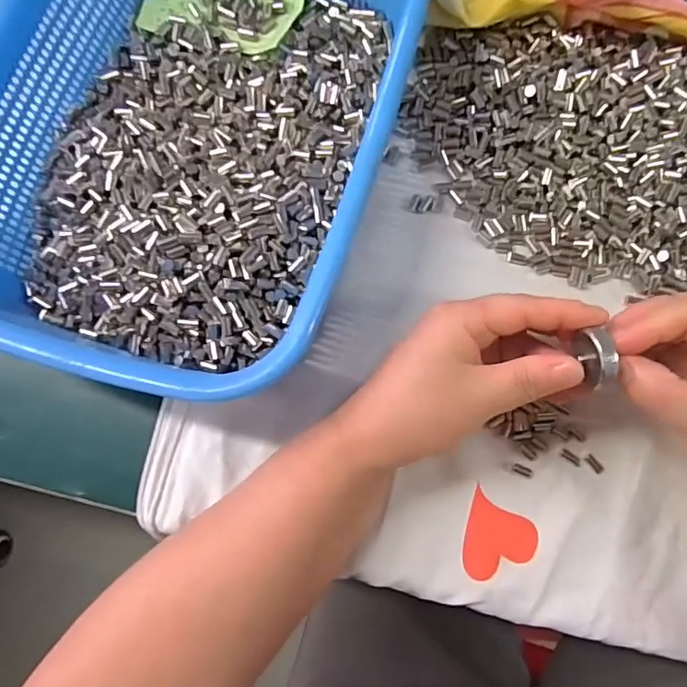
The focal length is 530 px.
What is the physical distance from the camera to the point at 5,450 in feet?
1.11

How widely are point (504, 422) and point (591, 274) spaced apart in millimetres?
106

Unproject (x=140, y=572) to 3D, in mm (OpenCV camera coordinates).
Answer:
(-91, 107, 263)

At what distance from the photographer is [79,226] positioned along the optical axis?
1.047 ft

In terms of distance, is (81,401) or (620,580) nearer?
(620,580)

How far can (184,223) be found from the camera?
30.0 cm

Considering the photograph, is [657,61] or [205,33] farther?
[205,33]

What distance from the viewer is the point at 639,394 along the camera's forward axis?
0.23 metres

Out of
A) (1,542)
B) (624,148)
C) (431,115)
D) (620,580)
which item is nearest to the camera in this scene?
(620,580)

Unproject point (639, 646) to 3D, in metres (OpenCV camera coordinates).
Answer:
(0.163, 0.167, 0.268)

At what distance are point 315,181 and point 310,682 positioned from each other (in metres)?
0.38

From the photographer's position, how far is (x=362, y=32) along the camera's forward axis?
1.139ft

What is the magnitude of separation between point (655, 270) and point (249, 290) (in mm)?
241

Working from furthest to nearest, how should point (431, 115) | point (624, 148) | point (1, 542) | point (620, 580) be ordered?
point (1, 542), point (431, 115), point (624, 148), point (620, 580)

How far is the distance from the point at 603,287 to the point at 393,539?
19.8 cm

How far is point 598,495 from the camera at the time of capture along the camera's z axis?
0.28m

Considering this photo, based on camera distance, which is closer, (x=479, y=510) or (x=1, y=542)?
(x=479, y=510)

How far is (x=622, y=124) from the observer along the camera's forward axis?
30.8 centimetres

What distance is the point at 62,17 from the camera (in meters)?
0.33

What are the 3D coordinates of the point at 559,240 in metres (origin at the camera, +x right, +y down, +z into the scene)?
(0.136, -0.064, 0.318)

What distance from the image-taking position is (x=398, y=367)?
25.0 centimetres

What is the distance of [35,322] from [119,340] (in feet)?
0.13

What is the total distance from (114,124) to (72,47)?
0.05 m
